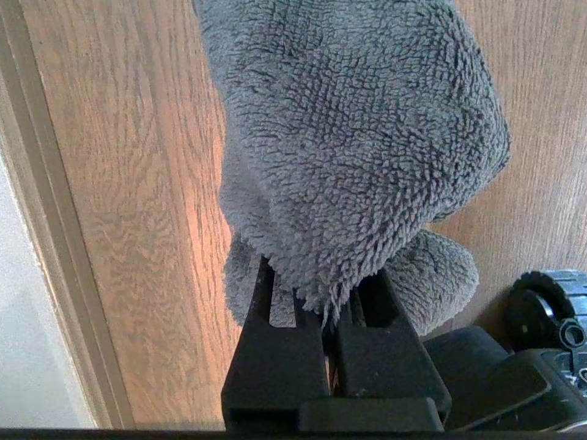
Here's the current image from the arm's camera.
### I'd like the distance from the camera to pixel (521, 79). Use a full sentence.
Pixel (521, 79) is at a depth of 44.5 centimetres.

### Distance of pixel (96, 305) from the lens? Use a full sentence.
Relative to the camera, pixel (96, 305) sits at a depth of 56.0 centimetres.

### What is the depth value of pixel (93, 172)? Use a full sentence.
The z-distance from the camera to pixel (93, 172) is 48.4 centimetres.

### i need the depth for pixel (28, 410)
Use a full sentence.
In camera coordinates, pixel (28, 410) has a depth of 42.7 centimetres.

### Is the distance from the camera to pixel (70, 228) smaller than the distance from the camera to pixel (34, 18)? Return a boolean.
False

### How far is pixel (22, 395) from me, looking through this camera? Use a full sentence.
Along the camera's viewing axis, pixel (22, 395) is 41.8 centimetres out.

